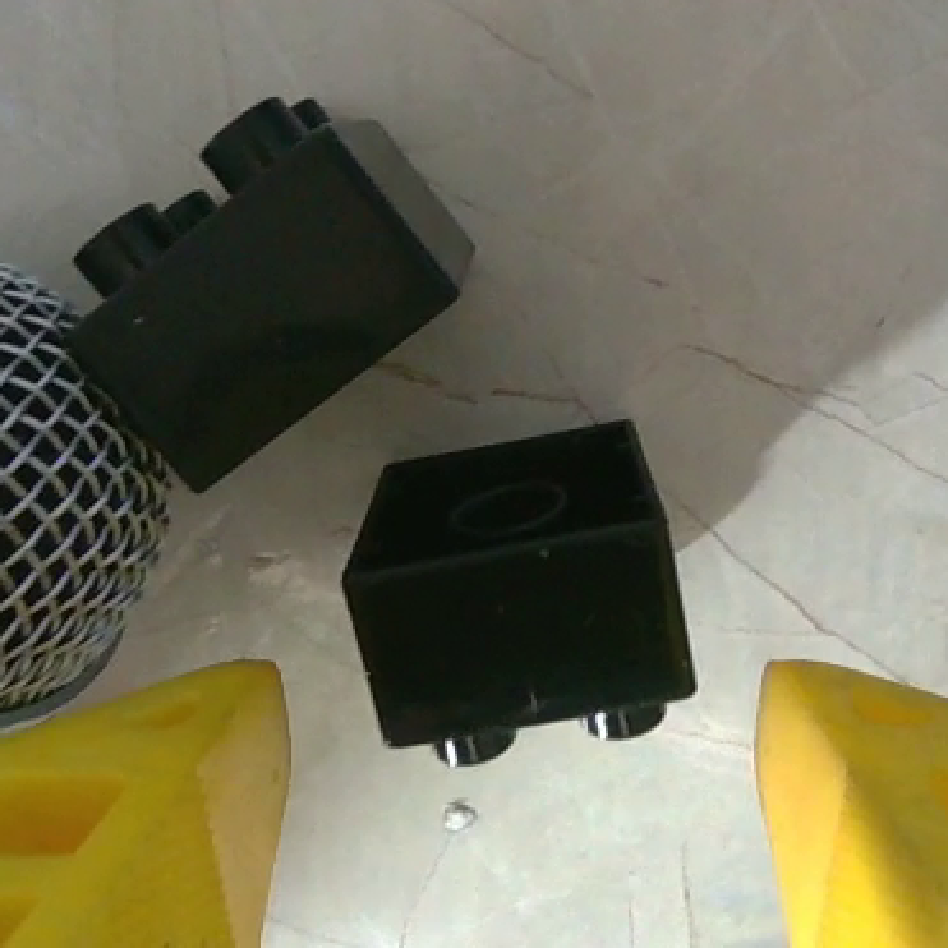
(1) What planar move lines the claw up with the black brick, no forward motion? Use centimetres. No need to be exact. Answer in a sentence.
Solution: The alignment correction needed for the black brick in the gripper frame is 0cm left and 1cm up.
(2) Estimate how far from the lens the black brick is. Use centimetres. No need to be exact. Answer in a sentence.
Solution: Along the camera's viewing axis, the black brick is 9cm out.
